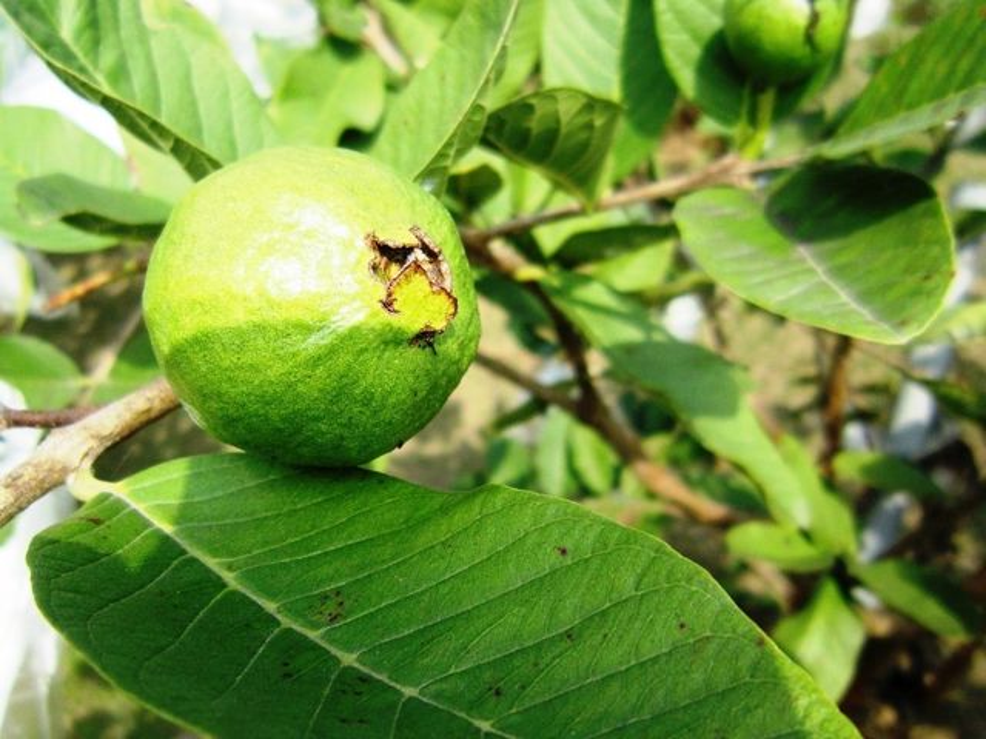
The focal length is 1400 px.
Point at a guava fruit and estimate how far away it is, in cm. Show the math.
Pixel: (310, 307)
Edge pixels: (156, 245), (467, 365)
Size in the image = sqrt((467 - 156)**2 + (365 - 245)**2) = 333 px
True size ~ 6.6 cm
Depth = focal length * true size / size in the image = 1400 * 6.6 / 333 = 27.7 cm
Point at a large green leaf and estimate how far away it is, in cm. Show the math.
Pixel: (829, 250)
Edge pixels: (678, 225), (952, 268)
Size in the image = sqrt((952 - 678)**2 + (268 - 225)**2) = 277 px
True size ~ 6.6 cm
Depth = focal length * true size / size in the image = 1400 * 6.6 / 277 = 33.4 cm
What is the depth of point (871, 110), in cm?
35.9
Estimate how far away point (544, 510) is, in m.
0.279
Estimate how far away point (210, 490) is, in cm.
29.5
